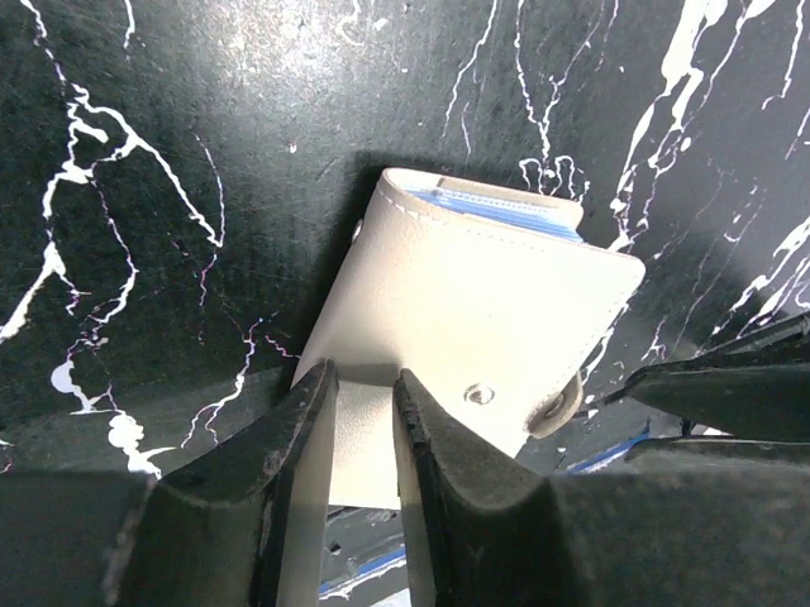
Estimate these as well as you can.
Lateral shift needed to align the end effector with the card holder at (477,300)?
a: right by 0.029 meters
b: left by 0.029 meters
a
